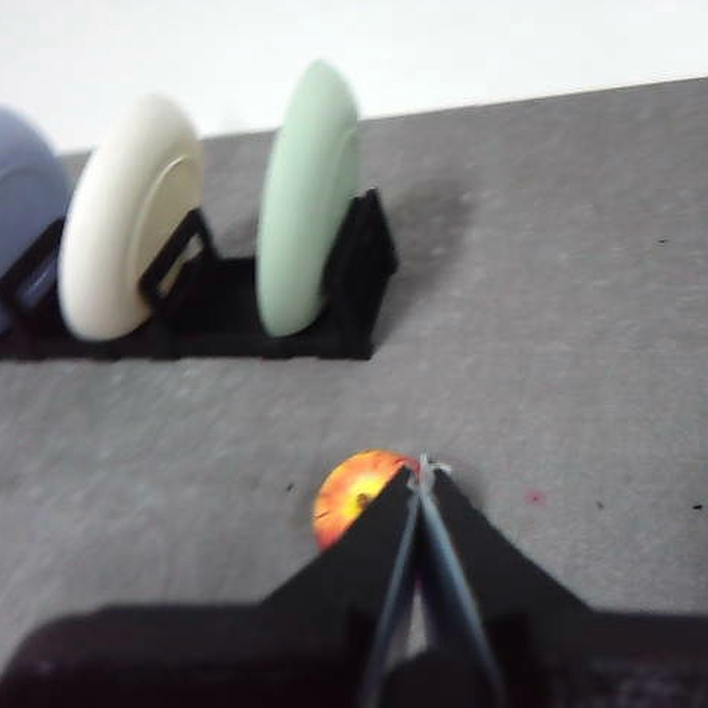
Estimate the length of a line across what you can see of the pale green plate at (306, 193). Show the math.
Real size ≈ 17.9 cm
Edges: (283, 335), (333, 67)
Apparent size = √((333 - 283)² + (335 - 67)²) = 273 px
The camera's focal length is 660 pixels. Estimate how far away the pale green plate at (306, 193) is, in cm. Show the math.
Depth = focal length · real size / apparent size = 660 · 17.9 / 273 = 43.3 cm
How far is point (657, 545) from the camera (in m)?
0.361
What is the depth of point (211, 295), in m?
0.584
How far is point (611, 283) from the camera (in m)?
0.512
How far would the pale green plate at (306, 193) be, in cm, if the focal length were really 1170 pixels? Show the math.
Depth = focal length · real size / apparent size = 1170 · 17.9 / 273 = 76.7 cm
